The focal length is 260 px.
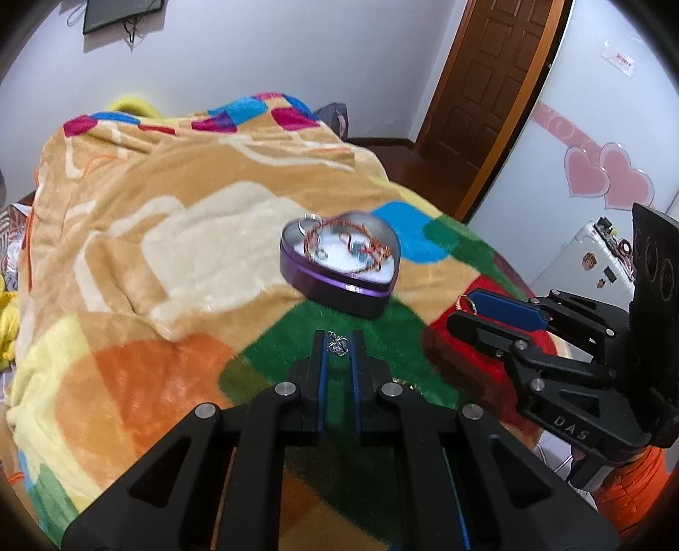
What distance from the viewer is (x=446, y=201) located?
159.8 cm

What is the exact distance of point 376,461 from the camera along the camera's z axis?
122 millimetres

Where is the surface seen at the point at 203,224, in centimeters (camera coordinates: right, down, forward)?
(-13.7, -5.0, 23.4)

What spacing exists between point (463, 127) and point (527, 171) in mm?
945

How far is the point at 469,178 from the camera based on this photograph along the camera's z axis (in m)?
1.657

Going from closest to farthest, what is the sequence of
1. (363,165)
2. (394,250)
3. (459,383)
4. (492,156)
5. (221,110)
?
1. (459,383)
2. (394,250)
3. (363,165)
4. (221,110)
5. (492,156)

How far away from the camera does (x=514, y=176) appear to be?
0.896 meters

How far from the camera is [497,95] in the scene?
3.911 ft

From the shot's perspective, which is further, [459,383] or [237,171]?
[237,171]

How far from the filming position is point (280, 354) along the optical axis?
0.541 feet

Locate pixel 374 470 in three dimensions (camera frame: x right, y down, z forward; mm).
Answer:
(20, 113, 117)

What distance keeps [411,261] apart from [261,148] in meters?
0.268

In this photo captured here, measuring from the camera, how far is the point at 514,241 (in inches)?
39.44

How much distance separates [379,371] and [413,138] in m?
2.316

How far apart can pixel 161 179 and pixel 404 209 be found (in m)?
0.300

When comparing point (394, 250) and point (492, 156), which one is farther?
point (492, 156)

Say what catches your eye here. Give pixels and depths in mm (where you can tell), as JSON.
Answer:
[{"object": "small silver pendant", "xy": [338, 346]}, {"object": "wooden door", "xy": [488, 85], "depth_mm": 1209}, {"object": "red beaded bracelet", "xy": [352, 244]}, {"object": "plush patchwork blanket", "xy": [170, 237], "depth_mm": 212}, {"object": "purple heart-shaped tin", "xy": [340, 288], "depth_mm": 182}]

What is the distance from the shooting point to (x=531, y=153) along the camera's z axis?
2.572ft
